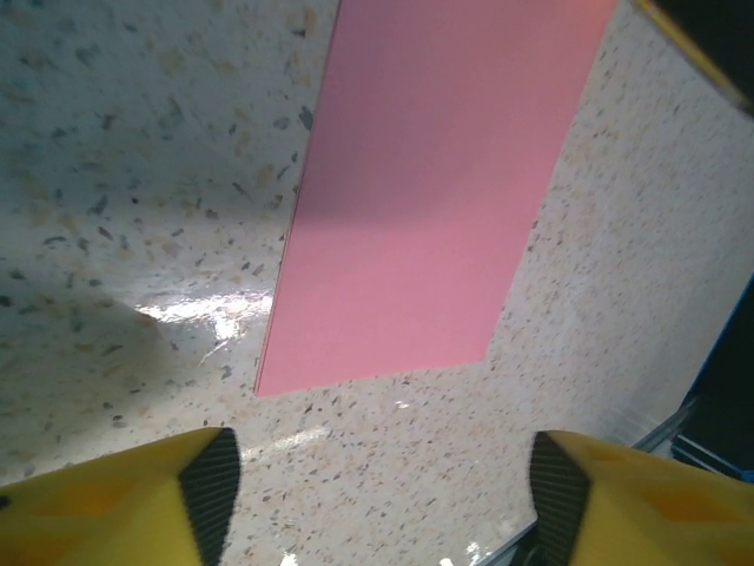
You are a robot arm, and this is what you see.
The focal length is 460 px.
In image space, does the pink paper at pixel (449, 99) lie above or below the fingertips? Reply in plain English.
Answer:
In the photo, the pink paper at pixel (449, 99) is above the fingertips.
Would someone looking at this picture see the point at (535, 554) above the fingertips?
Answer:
No.
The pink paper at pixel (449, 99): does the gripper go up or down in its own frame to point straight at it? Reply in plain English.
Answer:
Move up.
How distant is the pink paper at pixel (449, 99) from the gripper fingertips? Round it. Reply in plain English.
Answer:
Around 0.09 m to the pink paper.
